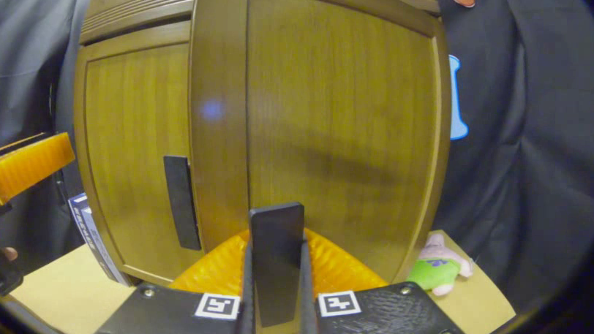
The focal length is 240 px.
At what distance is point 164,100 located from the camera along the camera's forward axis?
24.7cm

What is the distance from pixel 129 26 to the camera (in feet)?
0.67

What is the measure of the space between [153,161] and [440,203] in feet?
2.72

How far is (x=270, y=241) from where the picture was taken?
129 millimetres

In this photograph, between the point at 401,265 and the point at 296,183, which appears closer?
the point at 296,183

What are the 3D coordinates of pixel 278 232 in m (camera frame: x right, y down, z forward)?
(-0.010, 0.043, 0.131)

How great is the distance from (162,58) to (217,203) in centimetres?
22.8

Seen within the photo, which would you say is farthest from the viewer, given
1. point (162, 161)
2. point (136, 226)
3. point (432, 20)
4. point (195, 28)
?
point (136, 226)

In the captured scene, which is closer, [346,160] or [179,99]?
[346,160]

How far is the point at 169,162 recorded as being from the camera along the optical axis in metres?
0.24

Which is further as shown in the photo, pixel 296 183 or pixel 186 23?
pixel 186 23

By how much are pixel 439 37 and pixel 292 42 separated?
8.11 inches

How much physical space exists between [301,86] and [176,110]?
7.19 inches

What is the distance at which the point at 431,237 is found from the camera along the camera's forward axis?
60.7 cm

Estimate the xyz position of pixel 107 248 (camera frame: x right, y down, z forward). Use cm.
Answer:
(-37.4, 21.1, 33.7)

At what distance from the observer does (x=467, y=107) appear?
59.5 cm

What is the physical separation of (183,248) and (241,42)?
33.7cm

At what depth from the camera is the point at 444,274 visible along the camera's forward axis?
399 mm

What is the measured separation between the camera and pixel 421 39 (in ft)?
0.63

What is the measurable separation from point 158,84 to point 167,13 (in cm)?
11.1

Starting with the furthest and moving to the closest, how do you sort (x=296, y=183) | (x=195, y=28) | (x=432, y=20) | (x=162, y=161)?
(x=162, y=161) → (x=432, y=20) → (x=296, y=183) → (x=195, y=28)

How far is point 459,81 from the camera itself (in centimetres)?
57.3

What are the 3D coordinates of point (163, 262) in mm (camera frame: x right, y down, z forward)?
(-225, 200, 336)
